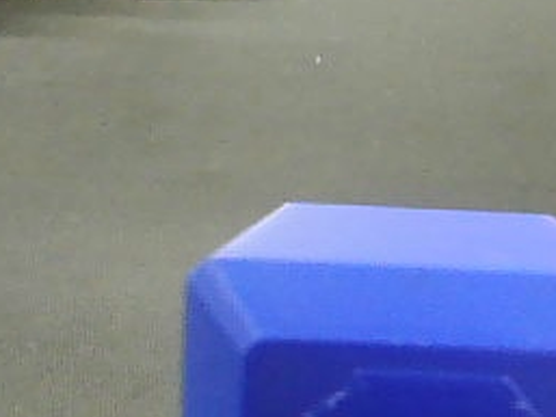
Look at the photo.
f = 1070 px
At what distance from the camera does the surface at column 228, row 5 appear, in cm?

102.5

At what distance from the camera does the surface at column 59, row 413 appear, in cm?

50.5

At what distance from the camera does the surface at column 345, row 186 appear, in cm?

69.1

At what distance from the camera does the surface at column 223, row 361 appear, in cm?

10.0

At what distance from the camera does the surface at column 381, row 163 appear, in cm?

72.0

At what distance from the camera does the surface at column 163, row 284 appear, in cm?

59.7

